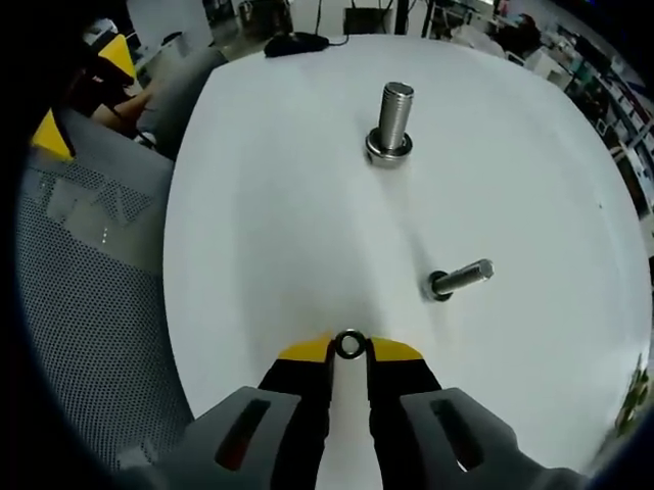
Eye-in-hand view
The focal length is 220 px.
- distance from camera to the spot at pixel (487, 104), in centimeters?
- 20.0cm
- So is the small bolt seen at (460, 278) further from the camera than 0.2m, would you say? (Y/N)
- N
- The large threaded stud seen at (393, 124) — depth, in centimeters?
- 12.4cm
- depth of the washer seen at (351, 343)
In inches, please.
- 4.7in
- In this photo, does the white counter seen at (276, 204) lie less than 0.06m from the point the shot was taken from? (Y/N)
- N
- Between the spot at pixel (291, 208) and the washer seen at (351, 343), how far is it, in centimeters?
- 9.8cm
